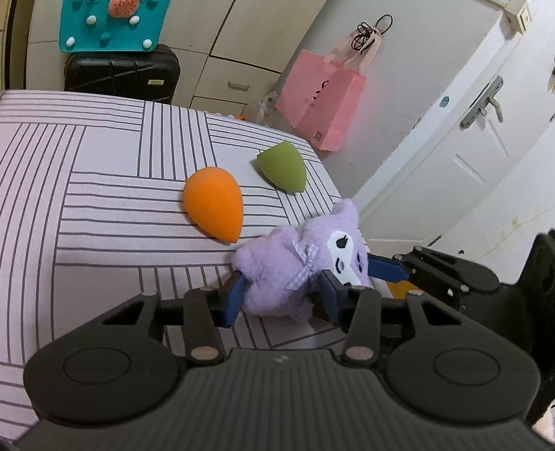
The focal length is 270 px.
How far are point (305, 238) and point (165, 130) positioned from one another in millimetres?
167

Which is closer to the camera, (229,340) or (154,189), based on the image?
(229,340)

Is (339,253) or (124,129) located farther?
(124,129)

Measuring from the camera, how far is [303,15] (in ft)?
2.518

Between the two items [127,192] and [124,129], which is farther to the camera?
[124,129]

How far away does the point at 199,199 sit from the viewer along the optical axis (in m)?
0.160

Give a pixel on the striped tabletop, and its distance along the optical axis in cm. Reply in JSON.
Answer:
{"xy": [101, 209], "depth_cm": 14.4}

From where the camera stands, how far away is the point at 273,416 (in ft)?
0.131

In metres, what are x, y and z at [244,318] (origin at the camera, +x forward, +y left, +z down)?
(0.151, 0.020, 0.056)

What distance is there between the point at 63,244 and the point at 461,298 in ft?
0.843

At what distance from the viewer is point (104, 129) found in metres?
0.182

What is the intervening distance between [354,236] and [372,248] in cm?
103.3

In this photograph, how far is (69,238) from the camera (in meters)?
0.122

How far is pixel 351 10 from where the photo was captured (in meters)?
0.688

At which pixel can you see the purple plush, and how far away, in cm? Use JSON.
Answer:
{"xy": [299, 266], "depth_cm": 14.5}

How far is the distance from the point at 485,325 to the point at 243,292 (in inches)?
6.12

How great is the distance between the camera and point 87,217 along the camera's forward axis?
0.445 ft

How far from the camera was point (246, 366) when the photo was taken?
0.053 metres

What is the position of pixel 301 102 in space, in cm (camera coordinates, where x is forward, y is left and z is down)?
(79.6, -7.8, -40.2)
